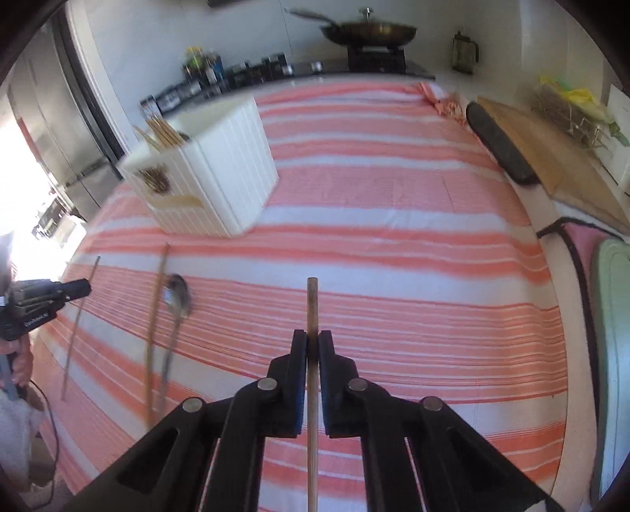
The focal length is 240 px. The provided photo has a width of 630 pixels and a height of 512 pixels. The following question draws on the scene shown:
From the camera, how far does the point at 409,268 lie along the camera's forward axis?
0.203 meters

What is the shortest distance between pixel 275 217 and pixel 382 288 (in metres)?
0.144

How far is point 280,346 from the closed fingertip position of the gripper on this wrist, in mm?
68

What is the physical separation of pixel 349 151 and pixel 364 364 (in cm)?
29.0

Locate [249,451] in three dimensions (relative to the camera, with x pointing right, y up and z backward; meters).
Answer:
(-0.015, -0.043, -0.045)

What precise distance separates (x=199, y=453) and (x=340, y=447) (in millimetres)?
126

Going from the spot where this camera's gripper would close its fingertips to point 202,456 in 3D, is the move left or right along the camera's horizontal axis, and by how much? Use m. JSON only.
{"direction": "left", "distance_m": 0.031}

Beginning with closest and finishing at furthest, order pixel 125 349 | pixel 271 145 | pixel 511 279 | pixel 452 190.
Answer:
pixel 511 279
pixel 125 349
pixel 452 190
pixel 271 145

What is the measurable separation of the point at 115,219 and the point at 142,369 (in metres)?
0.355

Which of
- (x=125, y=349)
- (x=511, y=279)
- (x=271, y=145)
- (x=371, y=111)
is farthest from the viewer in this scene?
(x=371, y=111)

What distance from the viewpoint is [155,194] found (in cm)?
22.3

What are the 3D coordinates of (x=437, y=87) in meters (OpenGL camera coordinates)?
(0.283, 0.413, -0.366)

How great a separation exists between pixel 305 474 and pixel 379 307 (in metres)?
0.144

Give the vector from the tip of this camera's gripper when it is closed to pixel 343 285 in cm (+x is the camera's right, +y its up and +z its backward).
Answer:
(2.7, 2.5, -7.8)

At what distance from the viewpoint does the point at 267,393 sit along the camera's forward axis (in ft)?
0.223

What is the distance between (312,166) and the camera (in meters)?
0.312

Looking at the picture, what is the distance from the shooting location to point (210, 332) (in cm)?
20.4

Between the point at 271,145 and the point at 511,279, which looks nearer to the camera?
the point at 511,279

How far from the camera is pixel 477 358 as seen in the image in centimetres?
14.8

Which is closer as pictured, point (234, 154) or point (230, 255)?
point (234, 154)

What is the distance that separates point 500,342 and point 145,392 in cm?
32.4

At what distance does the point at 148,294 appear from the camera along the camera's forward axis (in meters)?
0.242

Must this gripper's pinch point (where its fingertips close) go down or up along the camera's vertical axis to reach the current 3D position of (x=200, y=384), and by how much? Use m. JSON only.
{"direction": "down", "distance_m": 0.060}

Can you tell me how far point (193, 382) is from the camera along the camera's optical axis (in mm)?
178

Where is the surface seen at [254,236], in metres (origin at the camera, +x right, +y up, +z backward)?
(-0.061, 0.039, -0.258)

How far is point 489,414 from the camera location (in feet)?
0.397

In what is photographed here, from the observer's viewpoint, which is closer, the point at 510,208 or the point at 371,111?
the point at 510,208
